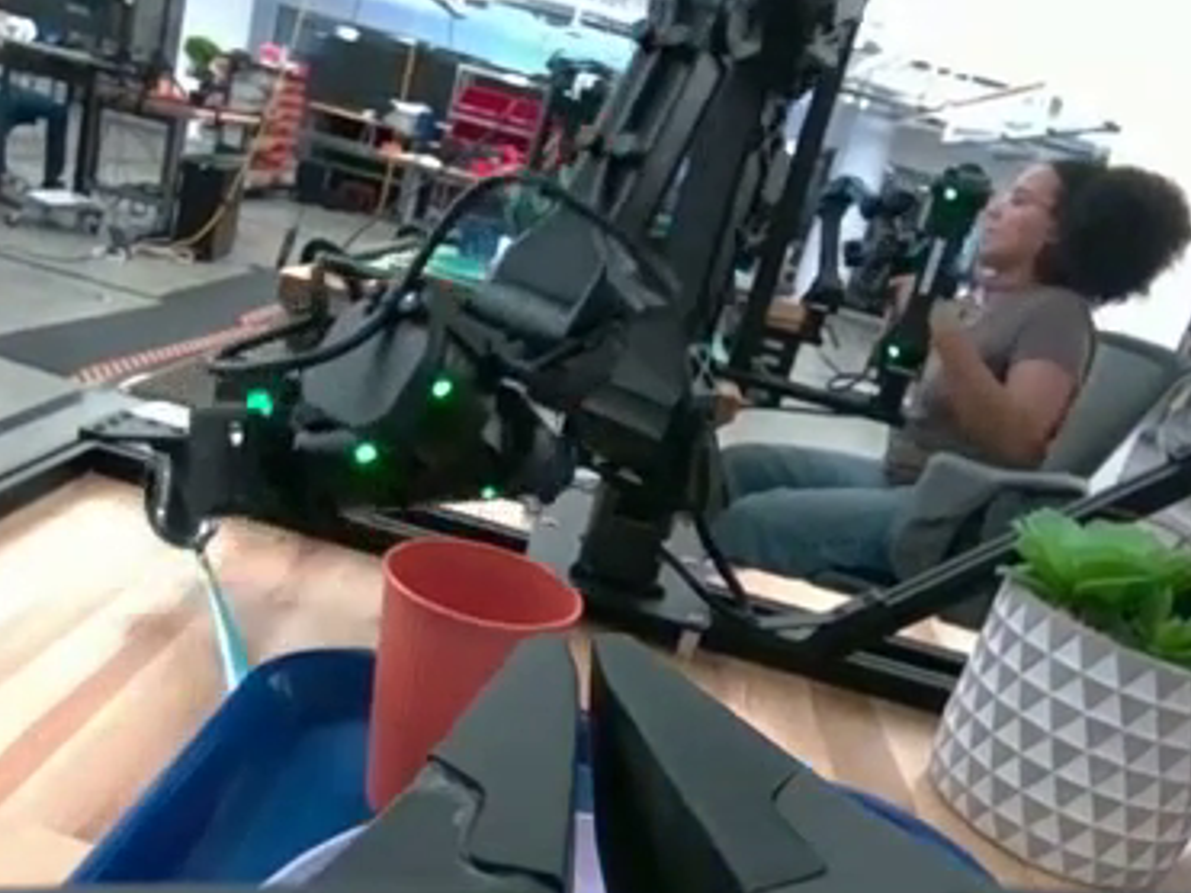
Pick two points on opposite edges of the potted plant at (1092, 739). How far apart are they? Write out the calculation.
Real size ≈ 17.3 cm
Opposite edges: (1041, 869), (1171, 544)
Apparent size = √((1171 - 1041)² + (869 - 544)²) = 350 px
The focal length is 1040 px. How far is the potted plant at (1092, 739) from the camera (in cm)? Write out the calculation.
Depth = focal length × real size / apparent size = 1040 × 17.3 / 350 = 51.4 cm
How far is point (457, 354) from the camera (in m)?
0.476
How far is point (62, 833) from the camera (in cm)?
37.6
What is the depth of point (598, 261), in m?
0.477
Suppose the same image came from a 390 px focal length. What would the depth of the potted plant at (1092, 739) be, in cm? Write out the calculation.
Depth = focal length × real size / apparent size = 390 × 17.3 / 350 = 19.3 cm
